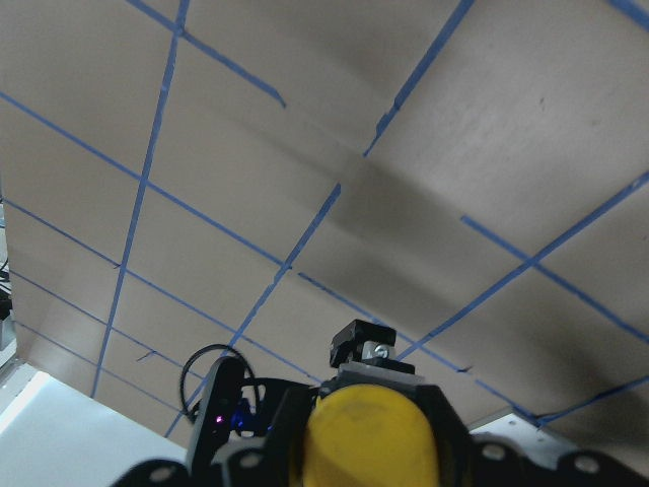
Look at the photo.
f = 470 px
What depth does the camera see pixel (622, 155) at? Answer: 17.6 in.
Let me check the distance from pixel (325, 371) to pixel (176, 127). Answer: 19.8 in.
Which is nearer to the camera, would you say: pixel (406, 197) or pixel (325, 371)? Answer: Pixel (406, 197).
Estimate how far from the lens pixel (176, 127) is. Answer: 23.5 in.
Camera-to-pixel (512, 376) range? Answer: 27.9 in.
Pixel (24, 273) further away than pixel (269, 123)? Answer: Yep.
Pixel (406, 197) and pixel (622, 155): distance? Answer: 8.6 in.
